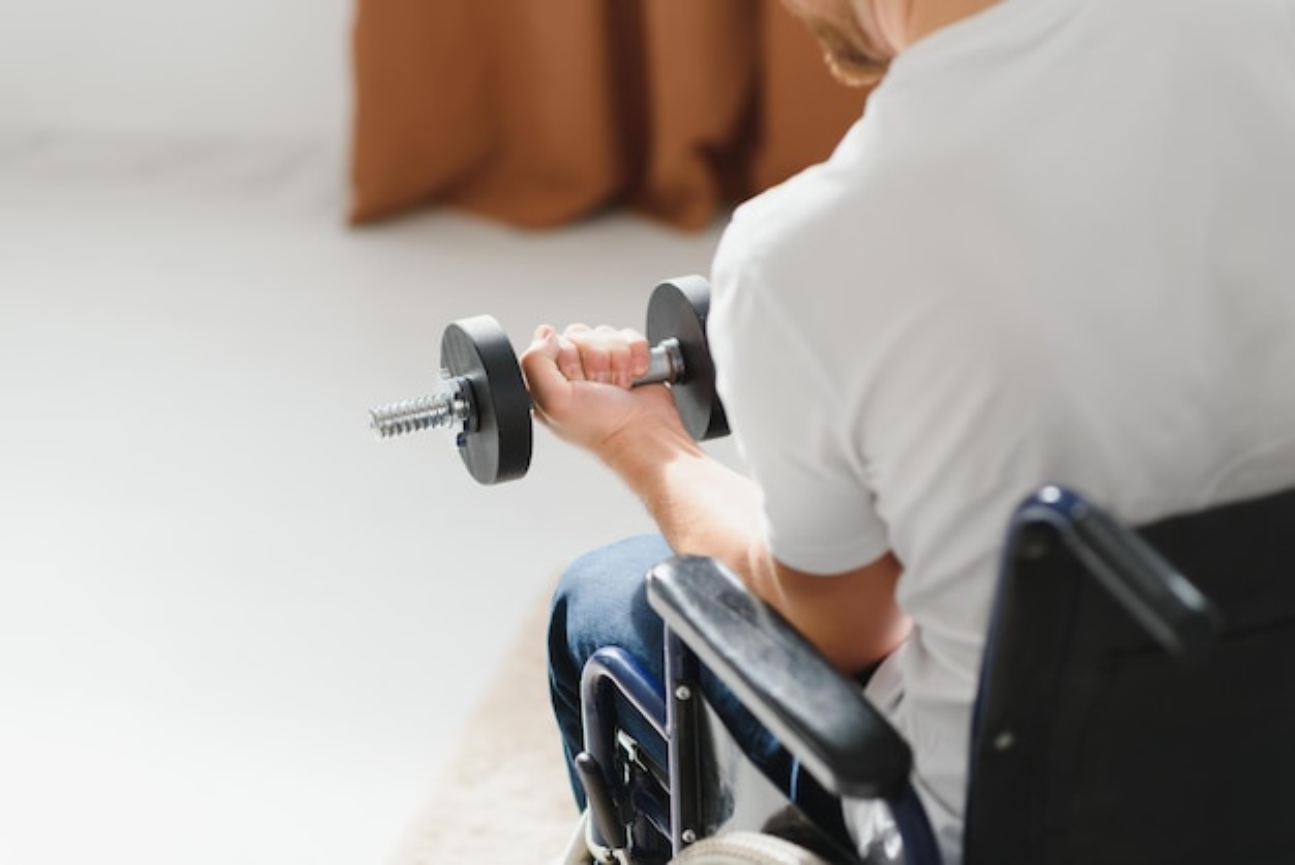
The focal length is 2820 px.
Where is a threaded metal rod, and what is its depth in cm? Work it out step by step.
Pixel: (460, 404)
Edges: (369, 425), (679, 359)
Apparent size = sqrt((679 - 369)**2 + (425 - 359)**2) = 317 px
Physical size ~ 26.2 cm
Distance from the camera = focal length * physical size / apparent size = 2820 * 26.2 / 317 = 233.1 cm
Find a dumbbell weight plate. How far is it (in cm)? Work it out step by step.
Pixel: (489, 400)
Edges: (472, 317), (505, 479)
Apparent size = sqrt((505 - 472)**2 + (479 - 317)**2) = 165 px
Physical size ~ 13.4 cm
Distance from the camera = focal length * physical size / apparent size = 2820 * 13.4 / 165 = 229.0 cm
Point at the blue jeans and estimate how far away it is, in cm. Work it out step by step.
Pixel: (640, 634)
Edges: (563, 576), (780, 789)
Apparent size = sqrt((780 - 563)**2 + (789 - 576)**2) = 304 px
Physical size ~ 24.5 cm
Distance from the camera = focal length * physical size / apparent size = 2820 * 24.5 / 304 = 227.3 cm
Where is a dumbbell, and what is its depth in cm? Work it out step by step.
Pixel: (505, 396)
Edges: (373, 429), (708, 350)
Apparent size = sqrt((708 - 373)**2 + (429 - 350)**2) = 344 px
Physical size ~ 28.5 cm
Distance from the camera = focal length * physical size / apparent size = 2820 * 28.5 / 344 = 233.6 cm
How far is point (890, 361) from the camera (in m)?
1.805
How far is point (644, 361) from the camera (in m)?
2.359
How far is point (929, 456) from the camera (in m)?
1.822
